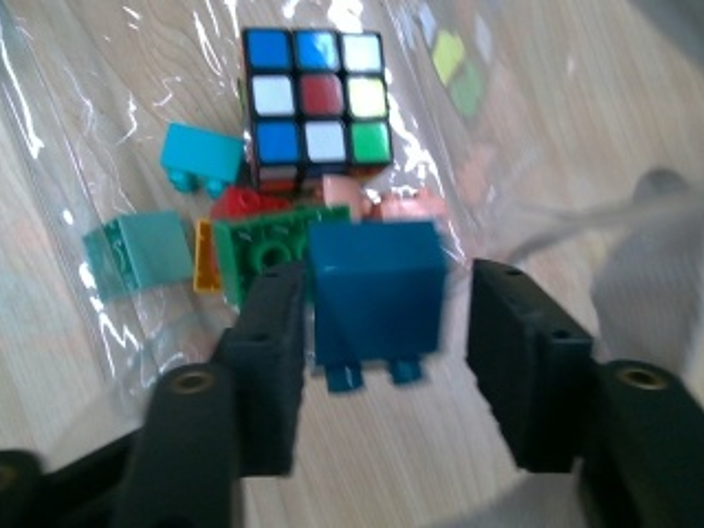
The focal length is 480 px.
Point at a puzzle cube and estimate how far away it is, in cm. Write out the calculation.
Pixel: (317, 102)
Endpoints: (310, 30), (323, 173)
Size in the image = √((323 − 310)² + (173 − 30)²) = 144 px
Physical size ≈ 5.6 cm
Distance from the camera = focal length × physical size / size in the image = 480 × 5.6 / 144 = 18.7 cm
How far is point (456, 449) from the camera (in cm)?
25.1
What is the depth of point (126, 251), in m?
0.199
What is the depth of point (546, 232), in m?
0.271
